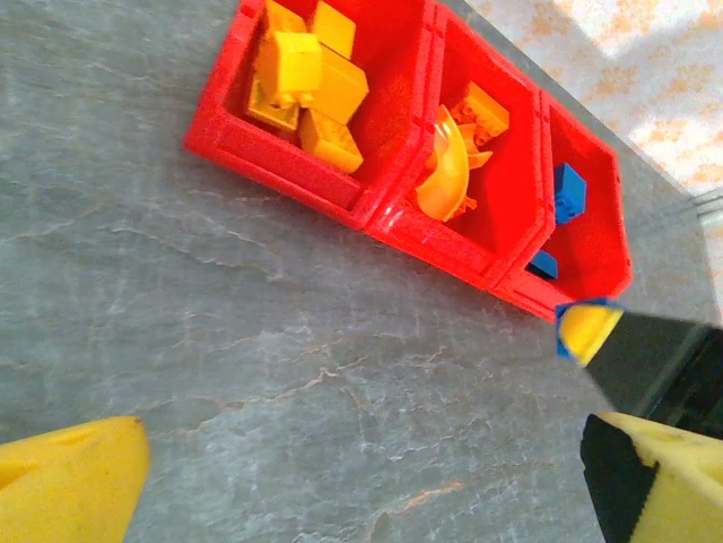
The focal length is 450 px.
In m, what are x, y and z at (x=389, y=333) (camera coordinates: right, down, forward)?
(0.024, 0.043, 0.318)

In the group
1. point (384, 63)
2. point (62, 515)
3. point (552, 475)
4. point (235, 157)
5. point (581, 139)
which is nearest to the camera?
point (62, 515)

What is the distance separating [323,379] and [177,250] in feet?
0.382

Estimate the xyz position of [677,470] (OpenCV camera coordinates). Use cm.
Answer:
(4.8, 3.0, 6.6)

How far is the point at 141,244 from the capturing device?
240mm

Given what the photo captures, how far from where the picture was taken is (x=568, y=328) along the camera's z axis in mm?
245

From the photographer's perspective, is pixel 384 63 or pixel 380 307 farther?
pixel 384 63

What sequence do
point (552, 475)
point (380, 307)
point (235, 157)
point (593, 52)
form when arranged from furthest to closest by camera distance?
point (593, 52), point (552, 475), point (380, 307), point (235, 157)

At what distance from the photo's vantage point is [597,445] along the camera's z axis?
87 millimetres

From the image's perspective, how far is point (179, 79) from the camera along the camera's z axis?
11.02 inches

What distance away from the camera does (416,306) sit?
13.34 inches

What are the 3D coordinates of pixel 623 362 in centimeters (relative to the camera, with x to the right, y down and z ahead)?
(13.2, 4.4, 21.8)

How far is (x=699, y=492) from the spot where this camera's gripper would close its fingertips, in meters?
0.057

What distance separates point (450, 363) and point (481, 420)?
5.1 cm

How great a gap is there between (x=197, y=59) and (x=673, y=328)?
31.6cm

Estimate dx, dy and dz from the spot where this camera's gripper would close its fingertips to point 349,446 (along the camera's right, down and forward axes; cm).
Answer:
(-0.5, 7.3, 18.3)

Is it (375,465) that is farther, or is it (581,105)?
(581,105)

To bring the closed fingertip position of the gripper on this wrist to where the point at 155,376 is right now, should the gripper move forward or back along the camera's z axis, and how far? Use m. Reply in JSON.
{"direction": "forward", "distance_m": 0.133}

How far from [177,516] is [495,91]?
37.5 centimetres

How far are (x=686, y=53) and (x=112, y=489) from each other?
0.747m

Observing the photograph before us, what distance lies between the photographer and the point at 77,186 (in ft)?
0.755

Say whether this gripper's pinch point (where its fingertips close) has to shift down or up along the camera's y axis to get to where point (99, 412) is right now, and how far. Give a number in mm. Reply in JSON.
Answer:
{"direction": "down", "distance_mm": 31}

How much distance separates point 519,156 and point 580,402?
0.241 metres

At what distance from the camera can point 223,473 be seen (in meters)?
0.231

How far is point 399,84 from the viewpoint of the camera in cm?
30.4

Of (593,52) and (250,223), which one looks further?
(593,52)

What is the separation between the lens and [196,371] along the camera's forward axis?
0.238 m
